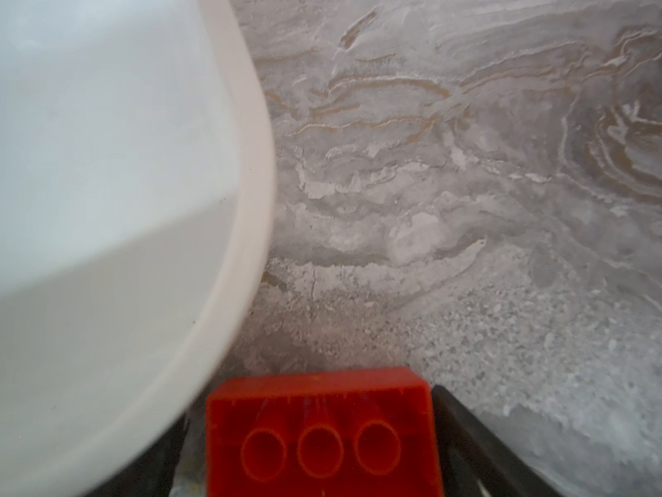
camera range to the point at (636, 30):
13.9 centimetres
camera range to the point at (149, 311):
10.2 centimetres
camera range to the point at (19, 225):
10.5 centimetres
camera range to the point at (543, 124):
12.8 centimetres
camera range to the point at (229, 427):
8.2 centimetres
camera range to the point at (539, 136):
12.7 centimetres
